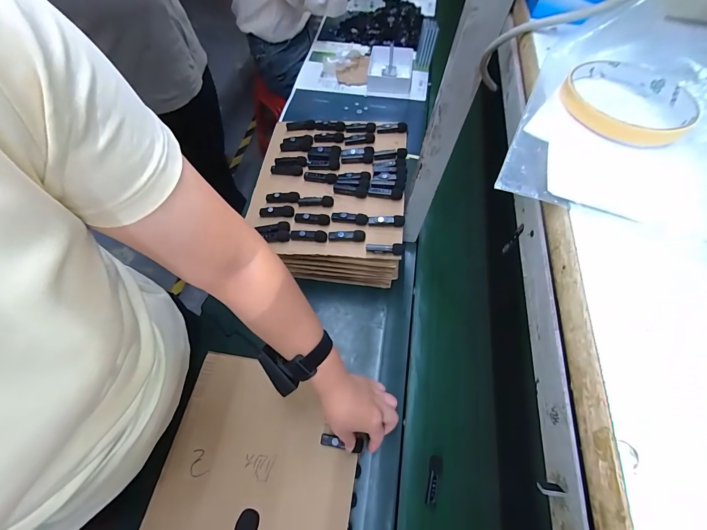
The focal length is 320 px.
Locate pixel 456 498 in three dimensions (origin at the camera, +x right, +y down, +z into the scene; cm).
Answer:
(20.9, 47.5, 64.4)

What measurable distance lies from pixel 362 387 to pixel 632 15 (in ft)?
1.555

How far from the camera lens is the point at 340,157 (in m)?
0.636

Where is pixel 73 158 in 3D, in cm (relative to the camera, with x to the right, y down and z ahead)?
(-16.0, -6.1, 18.1)

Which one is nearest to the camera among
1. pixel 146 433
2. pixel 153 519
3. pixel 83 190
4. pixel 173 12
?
pixel 83 190

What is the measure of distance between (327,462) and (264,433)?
10.9cm

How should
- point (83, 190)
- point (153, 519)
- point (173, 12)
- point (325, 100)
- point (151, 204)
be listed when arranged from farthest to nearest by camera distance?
1. point (325, 100)
2. point (173, 12)
3. point (153, 519)
4. point (151, 204)
5. point (83, 190)

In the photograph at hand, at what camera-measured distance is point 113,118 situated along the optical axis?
19.0 cm

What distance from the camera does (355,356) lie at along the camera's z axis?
580mm

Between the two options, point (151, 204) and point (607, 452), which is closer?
point (607, 452)

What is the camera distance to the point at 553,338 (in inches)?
6.65

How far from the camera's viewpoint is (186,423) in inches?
20.03

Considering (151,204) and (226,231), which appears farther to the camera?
(226,231)

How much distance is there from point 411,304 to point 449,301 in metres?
0.153

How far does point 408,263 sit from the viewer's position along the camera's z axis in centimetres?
67.1

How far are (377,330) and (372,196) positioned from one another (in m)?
0.255

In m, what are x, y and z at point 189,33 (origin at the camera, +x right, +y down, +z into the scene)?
(-0.396, -0.557, 0.761)

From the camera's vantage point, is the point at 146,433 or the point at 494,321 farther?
the point at 494,321

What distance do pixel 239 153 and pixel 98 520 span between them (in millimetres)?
1724

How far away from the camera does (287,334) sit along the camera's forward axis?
1.228 feet

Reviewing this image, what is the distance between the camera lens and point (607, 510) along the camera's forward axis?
0.117 metres

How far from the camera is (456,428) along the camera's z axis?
27.83 inches

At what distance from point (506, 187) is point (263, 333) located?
31.2cm
